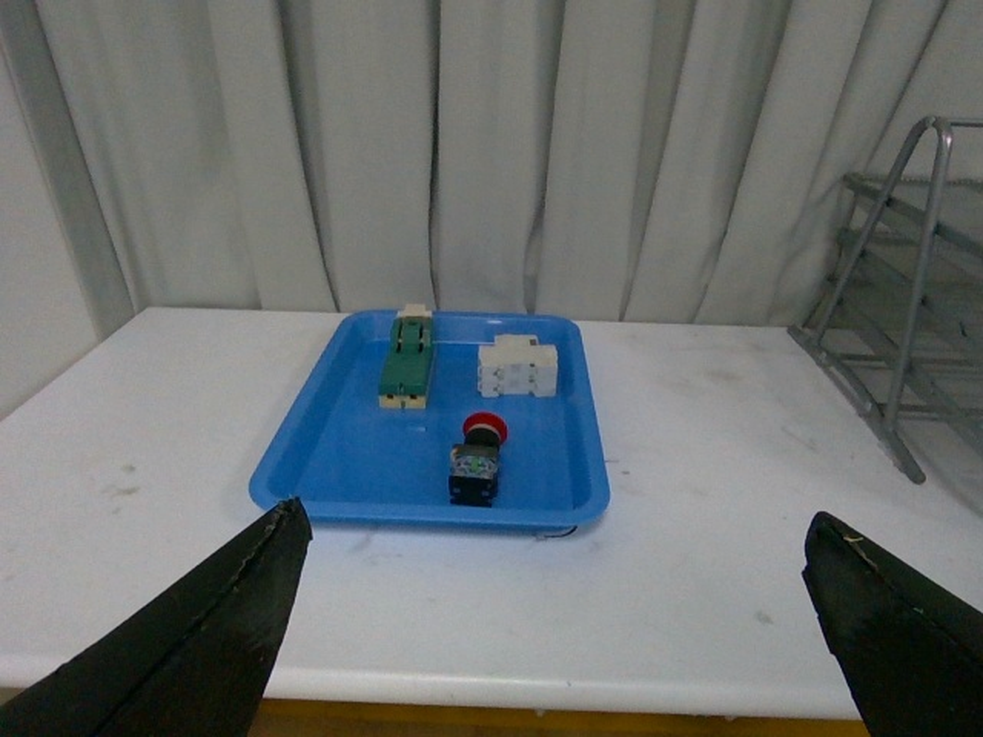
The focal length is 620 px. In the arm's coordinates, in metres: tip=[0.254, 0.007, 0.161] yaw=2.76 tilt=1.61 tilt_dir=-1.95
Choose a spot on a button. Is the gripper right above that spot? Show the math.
Button: at (479, 458)
Spot straight below the gripper: below the image
Gap right in the image ≈ -0.013 m
Gap up in the image ≈ 0.304 m
Image right, in the arm's axes = (cos(yaw), sin(yaw)) = (cos(2.76), sin(2.76)) = (-0.928, 0.372)
Image up, in the arm's axes = (-sin(yaw), cos(yaw)) = (-0.372, -0.928)
Move = gap right * image right + gap up * image up = -0.013 * (-0.928, 0.372) + 0.304 * (-0.372, -0.928) = (-0.101, -0.287) m
Goal = tip + move = (0.254, 0.007) + (-0.101, -0.287) = (0.153, -0.280) m
Length of the move = sqrt((-0.101)^2 + (-0.287)^2) = 0.304 m
Lined up (within 0.02 m)? 0.304 >= 0.02, so no
